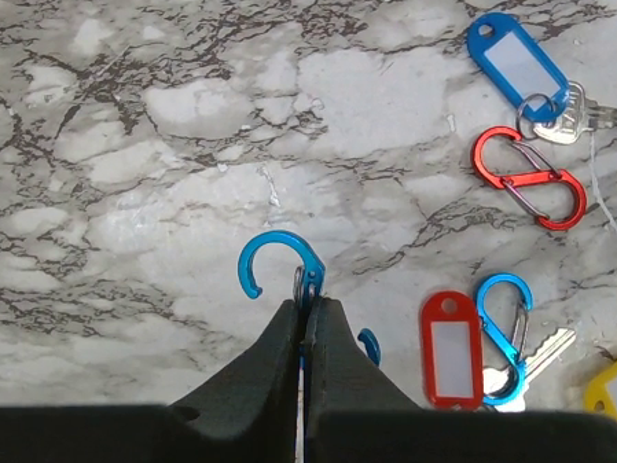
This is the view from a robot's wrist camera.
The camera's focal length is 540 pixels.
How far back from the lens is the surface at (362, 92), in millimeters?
208
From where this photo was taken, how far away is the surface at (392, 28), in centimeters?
20.7
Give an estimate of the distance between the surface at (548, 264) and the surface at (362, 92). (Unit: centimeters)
10.0
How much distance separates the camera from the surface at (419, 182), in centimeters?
20.8
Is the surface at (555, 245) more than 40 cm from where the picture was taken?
No.
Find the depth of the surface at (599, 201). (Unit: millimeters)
207
